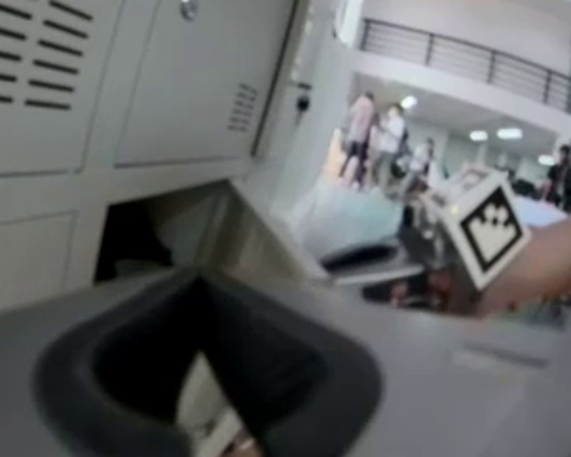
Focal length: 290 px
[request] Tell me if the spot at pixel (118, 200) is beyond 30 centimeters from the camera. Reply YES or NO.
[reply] NO
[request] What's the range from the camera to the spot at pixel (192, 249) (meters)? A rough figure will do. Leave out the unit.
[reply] 0.49
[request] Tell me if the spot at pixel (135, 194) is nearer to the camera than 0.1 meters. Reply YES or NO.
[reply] NO
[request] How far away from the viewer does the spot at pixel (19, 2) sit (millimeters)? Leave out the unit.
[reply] 63
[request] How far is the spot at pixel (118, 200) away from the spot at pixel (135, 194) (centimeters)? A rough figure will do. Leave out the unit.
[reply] 2
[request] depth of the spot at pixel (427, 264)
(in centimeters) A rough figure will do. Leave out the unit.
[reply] 24
